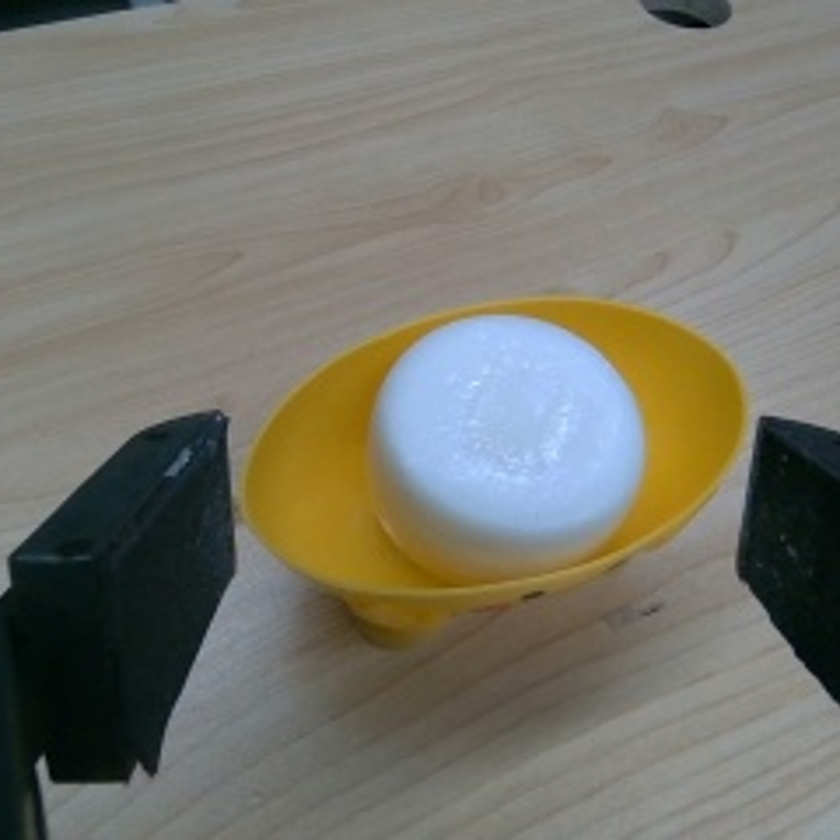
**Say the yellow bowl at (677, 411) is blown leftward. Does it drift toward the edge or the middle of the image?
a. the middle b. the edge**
a.

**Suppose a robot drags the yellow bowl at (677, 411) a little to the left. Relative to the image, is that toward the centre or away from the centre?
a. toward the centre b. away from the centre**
a.

